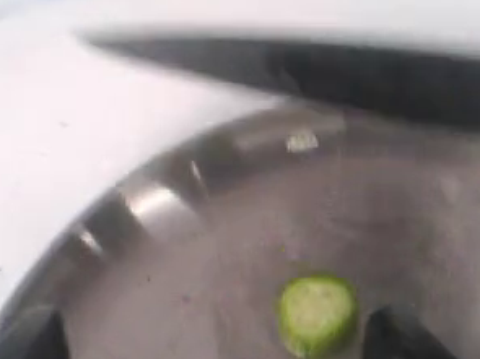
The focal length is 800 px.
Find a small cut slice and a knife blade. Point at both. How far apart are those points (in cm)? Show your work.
Small cut slice: at (313, 314), depth ≈ 24.3 cm
Knife blade: at (418, 85), depth ≈ 28.2 cm
Difference across the image ≈ 8.4 cm
Depth difference = 28.2 − 24.3 = 3.9 cm
Distance = √(difference across the image² + depth difference²) = √(8.4² + 3.9²) = 9.3 cm
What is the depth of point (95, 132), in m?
0.302
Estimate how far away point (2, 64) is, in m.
0.328
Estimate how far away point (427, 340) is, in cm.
10.3
